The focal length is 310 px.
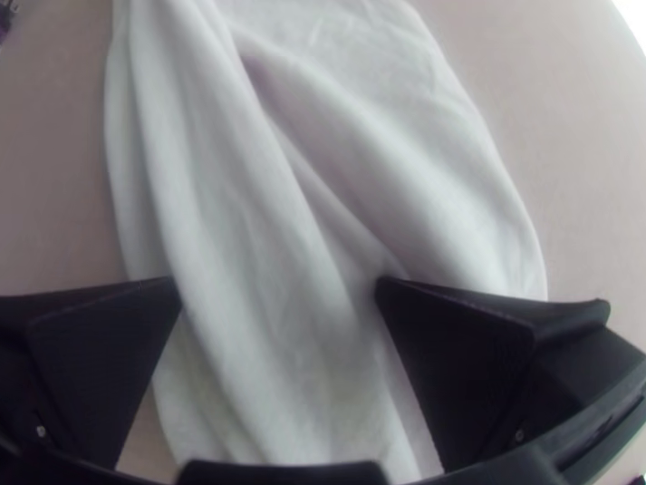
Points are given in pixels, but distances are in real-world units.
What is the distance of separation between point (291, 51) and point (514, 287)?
0.115 meters

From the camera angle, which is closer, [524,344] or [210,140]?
[524,344]

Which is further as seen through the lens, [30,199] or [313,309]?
[30,199]

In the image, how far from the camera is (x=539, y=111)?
10.7cm

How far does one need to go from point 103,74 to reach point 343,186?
14.8cm

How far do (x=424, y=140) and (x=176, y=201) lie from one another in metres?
0.084

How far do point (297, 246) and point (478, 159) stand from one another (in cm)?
7.1

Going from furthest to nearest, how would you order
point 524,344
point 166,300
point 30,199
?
point 30,199 → point 166,300 → point 524,344

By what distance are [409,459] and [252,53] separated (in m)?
0.161

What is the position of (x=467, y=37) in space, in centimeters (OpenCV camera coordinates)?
(7.1, -9.1, 11.0)

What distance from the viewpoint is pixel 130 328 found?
0.219 ft

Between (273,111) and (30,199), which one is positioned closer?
(273,111)

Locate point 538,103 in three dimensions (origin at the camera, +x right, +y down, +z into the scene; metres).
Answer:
(0.102, -0.059, 0.107)

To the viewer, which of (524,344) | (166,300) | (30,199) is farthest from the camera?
(30,199)

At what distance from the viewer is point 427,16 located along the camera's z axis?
0.110m

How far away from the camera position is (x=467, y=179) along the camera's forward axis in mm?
97

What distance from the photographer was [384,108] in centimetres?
9.6

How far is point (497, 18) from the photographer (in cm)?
10.9

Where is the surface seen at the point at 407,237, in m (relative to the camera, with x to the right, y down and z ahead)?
(0.025, -0.001, 0.091)

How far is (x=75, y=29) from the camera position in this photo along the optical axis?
0.124 m

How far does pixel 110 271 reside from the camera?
11.8 centimetres

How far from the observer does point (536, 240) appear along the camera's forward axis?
0.107 m

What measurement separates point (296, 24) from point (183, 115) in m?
0.060
